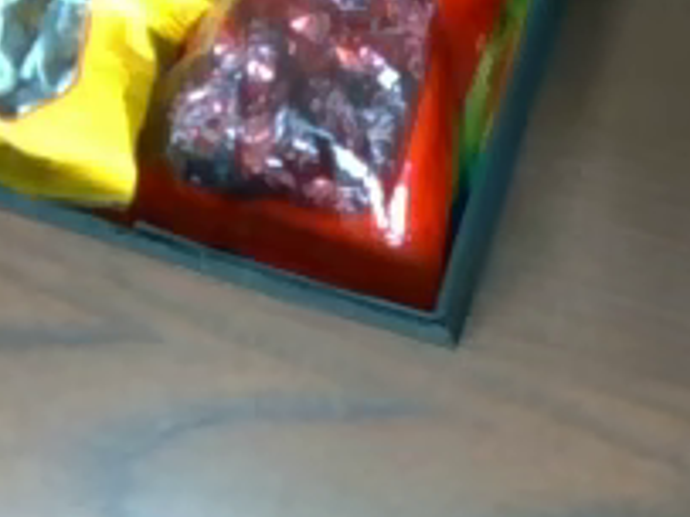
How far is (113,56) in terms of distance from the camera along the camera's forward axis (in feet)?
1.00

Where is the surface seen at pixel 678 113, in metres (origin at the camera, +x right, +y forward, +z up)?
(0.106, 0.338, 0.046)

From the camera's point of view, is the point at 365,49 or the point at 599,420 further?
the point at 599,420

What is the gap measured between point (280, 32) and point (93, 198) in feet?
0.22

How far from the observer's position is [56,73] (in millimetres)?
302

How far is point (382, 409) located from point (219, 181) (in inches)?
3.42

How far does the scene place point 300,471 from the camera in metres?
0.34

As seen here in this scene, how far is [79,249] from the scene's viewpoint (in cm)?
35.4

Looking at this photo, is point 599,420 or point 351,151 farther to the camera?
point 599,420

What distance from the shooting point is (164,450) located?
0.34 metres

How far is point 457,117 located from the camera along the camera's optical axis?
0.963 ft

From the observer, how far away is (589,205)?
33.7cm

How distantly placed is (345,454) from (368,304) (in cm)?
8.1

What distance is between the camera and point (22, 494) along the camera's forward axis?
1.133 ft

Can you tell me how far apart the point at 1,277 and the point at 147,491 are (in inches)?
3.18

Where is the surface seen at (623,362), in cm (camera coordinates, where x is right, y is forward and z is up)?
(8.5, 33.0, -3.1)

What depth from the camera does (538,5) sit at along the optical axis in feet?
0.91

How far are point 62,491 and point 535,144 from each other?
6.98 inches

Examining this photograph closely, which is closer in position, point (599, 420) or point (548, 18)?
point (548, 18)

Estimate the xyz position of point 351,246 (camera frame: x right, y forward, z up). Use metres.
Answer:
(0.003, 0.295, 0.004)

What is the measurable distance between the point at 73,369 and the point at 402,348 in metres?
0.10
